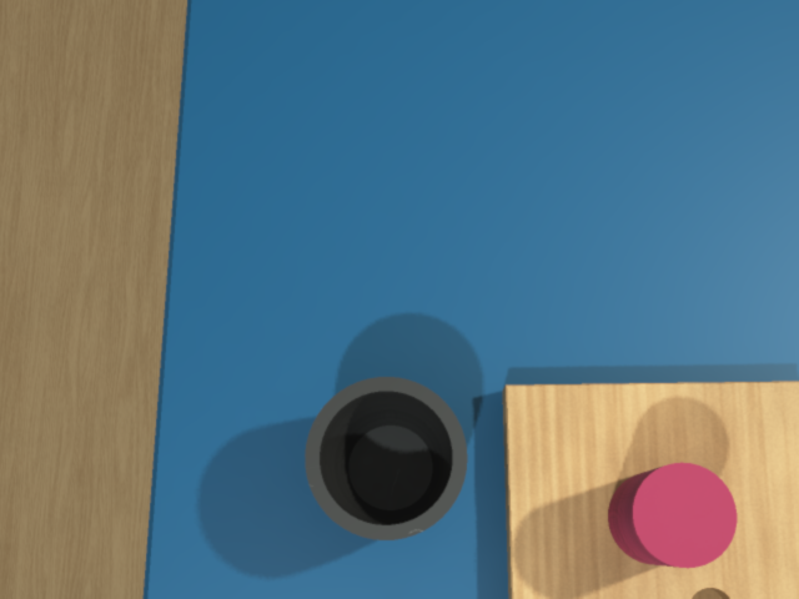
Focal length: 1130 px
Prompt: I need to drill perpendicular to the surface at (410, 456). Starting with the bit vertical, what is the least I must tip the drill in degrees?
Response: 0 degrees.

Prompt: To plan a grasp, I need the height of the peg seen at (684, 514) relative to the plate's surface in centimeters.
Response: 4.3 cm.

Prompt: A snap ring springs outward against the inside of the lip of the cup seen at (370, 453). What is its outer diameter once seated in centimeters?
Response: 3.8 cm.

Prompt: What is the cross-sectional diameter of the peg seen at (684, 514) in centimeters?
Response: 2.9 cm.

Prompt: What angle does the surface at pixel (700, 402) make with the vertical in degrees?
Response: 90 degrees.

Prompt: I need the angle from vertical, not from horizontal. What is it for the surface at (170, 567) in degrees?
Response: 90 degrees.

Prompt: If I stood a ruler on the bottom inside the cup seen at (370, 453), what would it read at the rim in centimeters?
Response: 4.6 cm.

